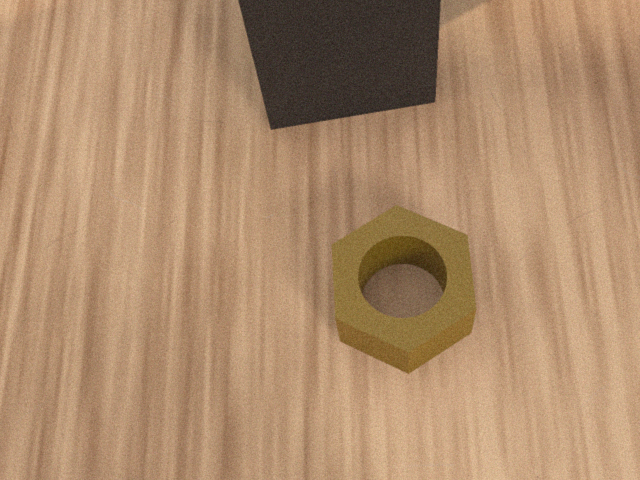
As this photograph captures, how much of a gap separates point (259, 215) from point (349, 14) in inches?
2.78

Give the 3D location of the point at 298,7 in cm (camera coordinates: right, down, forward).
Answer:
(-0.6, -6.3, 25.1)

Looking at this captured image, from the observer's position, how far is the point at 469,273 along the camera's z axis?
256 mm

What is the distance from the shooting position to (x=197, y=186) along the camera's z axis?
0.298 m

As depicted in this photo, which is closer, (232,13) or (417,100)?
(417,100)

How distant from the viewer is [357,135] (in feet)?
0.988

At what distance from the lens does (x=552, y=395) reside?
0.855 feet

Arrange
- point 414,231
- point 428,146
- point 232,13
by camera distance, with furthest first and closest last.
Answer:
point 232,13 > point 428,146 > point 414,231

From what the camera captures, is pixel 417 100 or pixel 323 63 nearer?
pixel 323 63

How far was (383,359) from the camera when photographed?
0.266 metres

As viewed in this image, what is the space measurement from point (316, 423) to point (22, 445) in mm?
85

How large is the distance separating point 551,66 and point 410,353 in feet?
0.382

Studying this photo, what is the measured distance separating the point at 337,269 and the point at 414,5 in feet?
0.250

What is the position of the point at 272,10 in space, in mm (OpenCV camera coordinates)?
(-13, -62, 250)

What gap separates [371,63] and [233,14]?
71 mm

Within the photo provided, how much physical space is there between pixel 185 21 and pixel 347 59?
0.079 m

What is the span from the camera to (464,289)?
25.4 centimetres

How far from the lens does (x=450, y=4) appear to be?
32.0 cm

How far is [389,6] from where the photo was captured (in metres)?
0.256

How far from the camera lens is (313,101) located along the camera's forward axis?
292 millimetres

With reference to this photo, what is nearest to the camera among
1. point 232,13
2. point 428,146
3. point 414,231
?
point 414,231

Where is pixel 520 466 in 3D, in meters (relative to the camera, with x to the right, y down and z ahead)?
(0.055, 0.062, 0.253)
